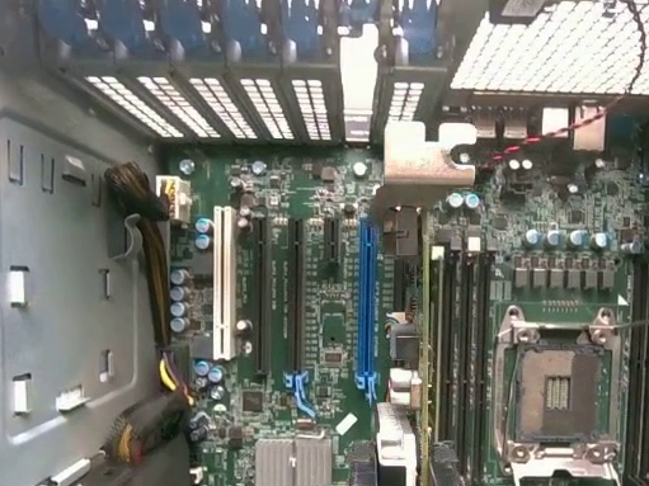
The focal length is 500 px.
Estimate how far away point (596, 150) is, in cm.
26.7
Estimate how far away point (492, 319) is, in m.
0.298
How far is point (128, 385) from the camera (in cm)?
26.0
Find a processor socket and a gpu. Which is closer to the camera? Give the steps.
Processor socket: at (559, 390), depth ≈ 30.1 cm
Gpu: at (399, 473), depth ≈ 13.0 cm
Comparison: 13.0 < 30.1
Closer: gpu
